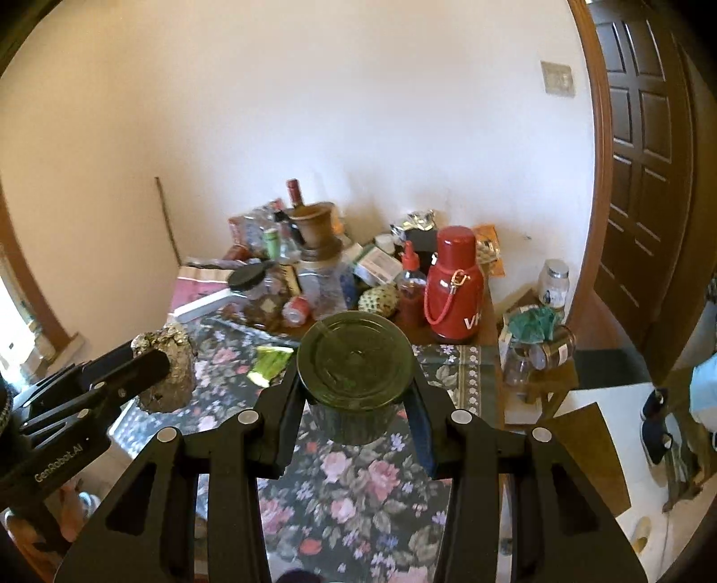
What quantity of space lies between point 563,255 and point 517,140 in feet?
1.199

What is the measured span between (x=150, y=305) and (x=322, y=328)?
117.4cm

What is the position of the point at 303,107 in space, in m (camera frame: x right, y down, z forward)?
(-0.126, -0.517, 0.615)

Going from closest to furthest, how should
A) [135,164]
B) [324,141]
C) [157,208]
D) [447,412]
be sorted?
[447,412] → [324,141] → [135,164] → [157,208]

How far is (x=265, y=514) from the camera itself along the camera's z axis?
284 mm

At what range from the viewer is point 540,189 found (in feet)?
1.818

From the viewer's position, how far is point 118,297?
79.0 cm

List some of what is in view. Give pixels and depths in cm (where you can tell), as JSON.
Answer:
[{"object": "dark green glass jar", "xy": [356, 372]}, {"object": "tall red thermos flask", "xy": [453, 291], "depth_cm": 40.4}]

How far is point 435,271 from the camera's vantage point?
445mm

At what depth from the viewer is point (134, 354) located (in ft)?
0.461

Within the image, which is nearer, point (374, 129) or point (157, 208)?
point (374, 129)

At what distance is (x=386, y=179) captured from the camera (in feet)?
2.248

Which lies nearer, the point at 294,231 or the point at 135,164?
the point at 294,231

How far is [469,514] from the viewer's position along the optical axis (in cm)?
4.2

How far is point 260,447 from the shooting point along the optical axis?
0.218 feet

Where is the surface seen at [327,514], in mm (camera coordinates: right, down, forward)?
(-29, 283, 278)

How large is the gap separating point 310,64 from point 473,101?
426 millimetres

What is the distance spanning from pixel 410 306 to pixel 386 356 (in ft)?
1.431
